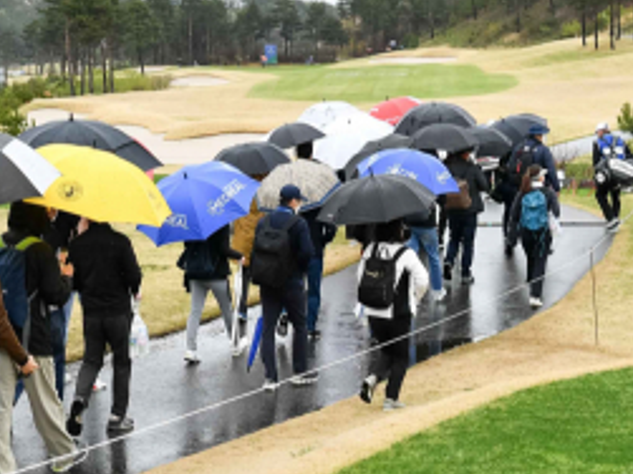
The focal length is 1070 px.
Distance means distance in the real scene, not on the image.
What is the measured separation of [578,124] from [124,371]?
1753 inches

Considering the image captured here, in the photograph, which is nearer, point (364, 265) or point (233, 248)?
point (364, 265)

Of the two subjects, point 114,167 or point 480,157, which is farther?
point 480,157

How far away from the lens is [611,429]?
8631mm

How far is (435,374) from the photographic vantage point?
40.2 ft

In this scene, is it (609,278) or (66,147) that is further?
(609,278)

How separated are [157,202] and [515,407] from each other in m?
3.45

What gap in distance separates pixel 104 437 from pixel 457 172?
7.78 m

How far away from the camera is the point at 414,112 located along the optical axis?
20.3 meters

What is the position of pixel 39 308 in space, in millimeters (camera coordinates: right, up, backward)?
(-2219, -578, -8421)

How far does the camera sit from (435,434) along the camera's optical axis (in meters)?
8.42

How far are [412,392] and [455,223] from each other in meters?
5.58

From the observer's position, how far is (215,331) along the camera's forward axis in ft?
48.7

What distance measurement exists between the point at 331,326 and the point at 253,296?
260cm

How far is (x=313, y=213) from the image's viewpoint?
12981mm

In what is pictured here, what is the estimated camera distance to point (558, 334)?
14.5m

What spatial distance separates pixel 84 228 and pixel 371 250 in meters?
2.65

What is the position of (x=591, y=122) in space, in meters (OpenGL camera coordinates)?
(12.72, 5.39, -52.19)

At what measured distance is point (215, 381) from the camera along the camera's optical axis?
38.8 ft

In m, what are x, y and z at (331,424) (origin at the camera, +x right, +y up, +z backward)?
(0.13, -1.74, -10.11)

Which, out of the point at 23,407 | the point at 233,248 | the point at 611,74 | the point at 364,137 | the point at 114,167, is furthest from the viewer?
the point at 611,74

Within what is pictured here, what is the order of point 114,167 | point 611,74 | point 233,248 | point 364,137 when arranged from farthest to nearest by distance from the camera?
point 611,74, point 364,137, point 233,248, point 114,167

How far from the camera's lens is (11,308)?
26.5ft
